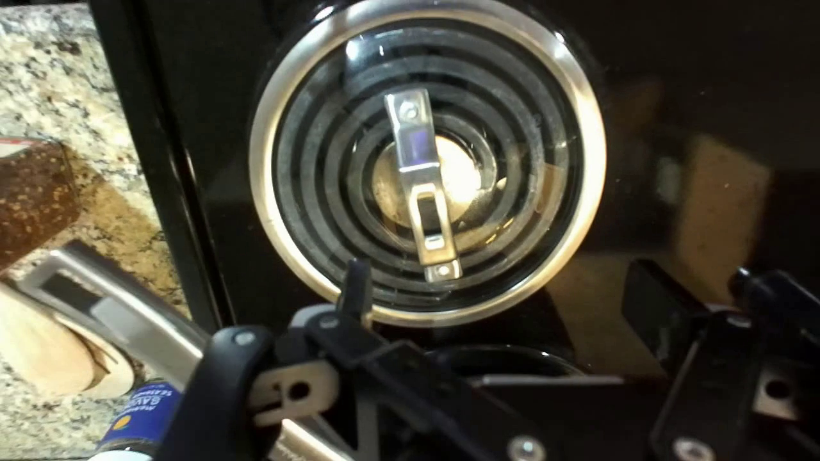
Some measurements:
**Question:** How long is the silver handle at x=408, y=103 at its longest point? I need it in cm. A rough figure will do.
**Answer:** Around 10 cm.

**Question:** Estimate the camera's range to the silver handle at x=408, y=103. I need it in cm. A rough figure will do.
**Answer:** Around 21 cm.

